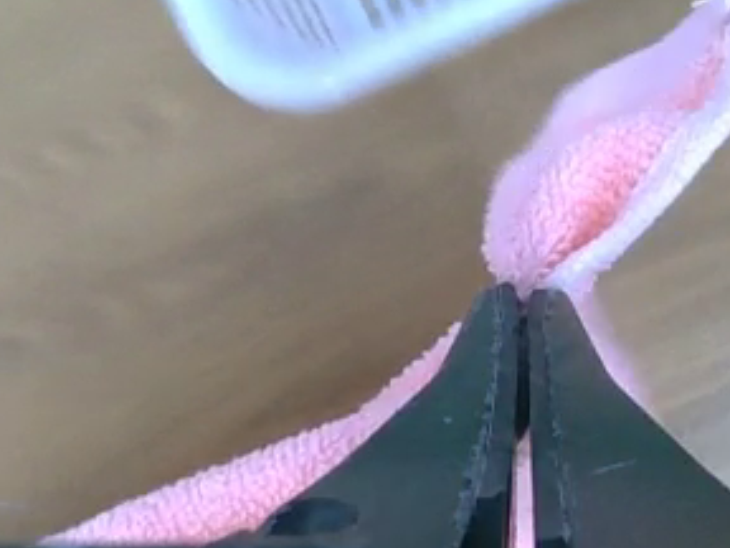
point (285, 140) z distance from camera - 45 centimeters.
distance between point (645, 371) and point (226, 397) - 17 centimeters.
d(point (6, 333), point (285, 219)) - 13 centimeters.
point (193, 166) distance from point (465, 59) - 13 centimeters.
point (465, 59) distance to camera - 44 centimeters.
